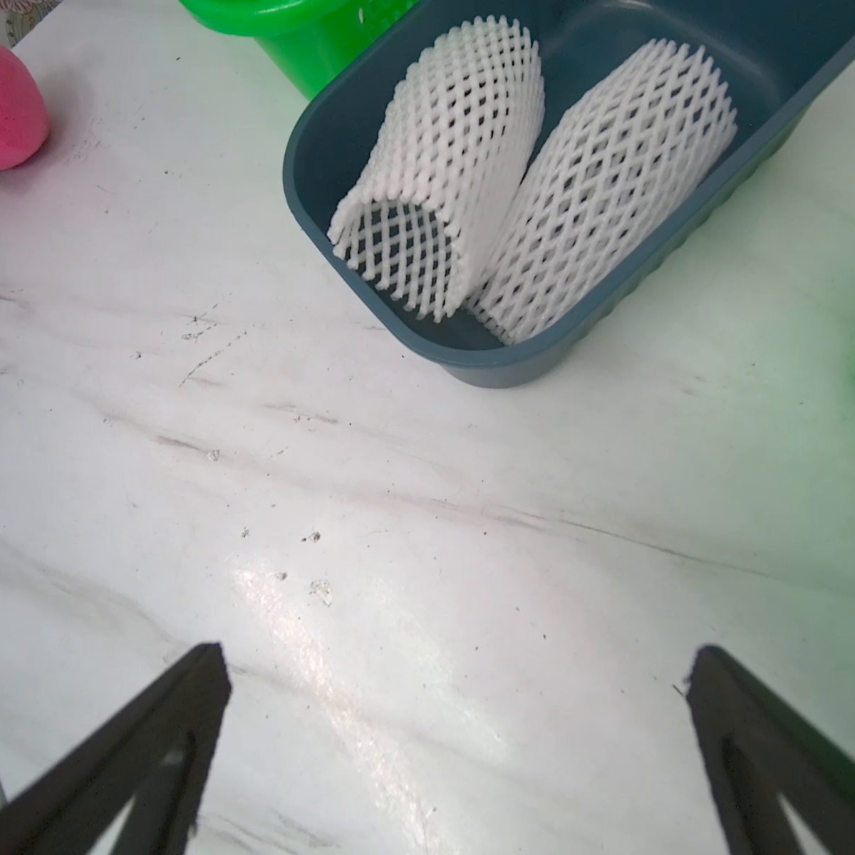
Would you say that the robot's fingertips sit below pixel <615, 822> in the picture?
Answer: no
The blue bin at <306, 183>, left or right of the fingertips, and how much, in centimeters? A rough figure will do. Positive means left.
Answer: +7
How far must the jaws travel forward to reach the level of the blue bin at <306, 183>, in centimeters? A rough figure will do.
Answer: 18
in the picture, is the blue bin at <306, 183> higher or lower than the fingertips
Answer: higher
